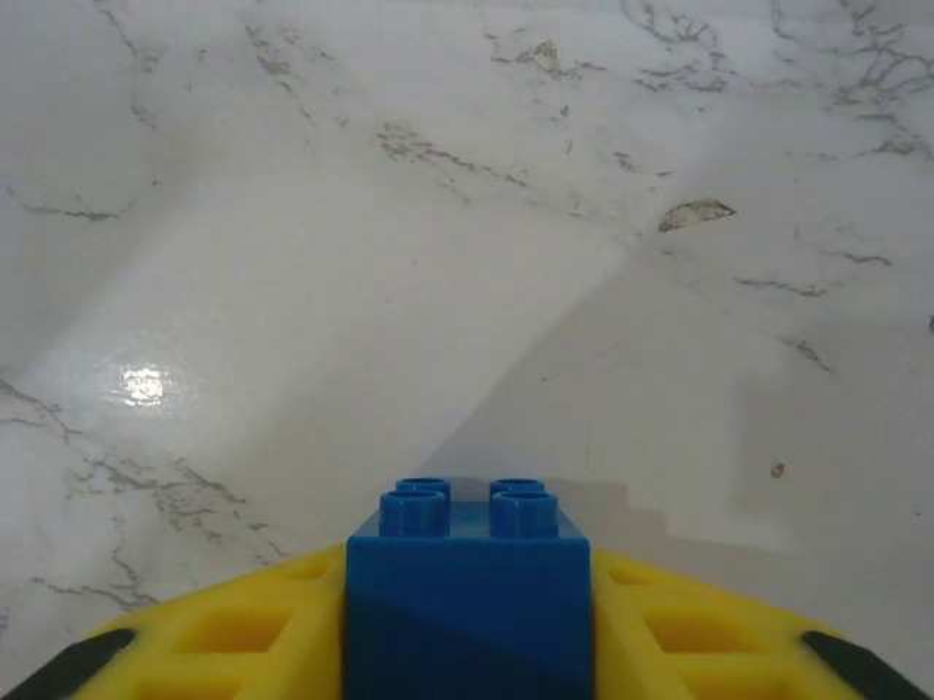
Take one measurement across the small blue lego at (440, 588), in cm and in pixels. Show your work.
Actual size ≈ 3.3 cm
Endpoints: (346, 588), (591, 588)
Size in the image = 591 − 346 = 245 px
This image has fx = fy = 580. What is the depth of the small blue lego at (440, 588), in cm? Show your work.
Distance = focal length × actual size / size in the image = 580 × 3.3 / 245 = 7.8 cm
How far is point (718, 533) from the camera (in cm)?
10.3
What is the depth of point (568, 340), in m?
0.107
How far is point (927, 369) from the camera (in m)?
0.105
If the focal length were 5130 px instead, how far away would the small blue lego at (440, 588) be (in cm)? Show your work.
Distance = focal length × actual size / size in the image = 5130 × 3.3 / 245 = 69.1 cm
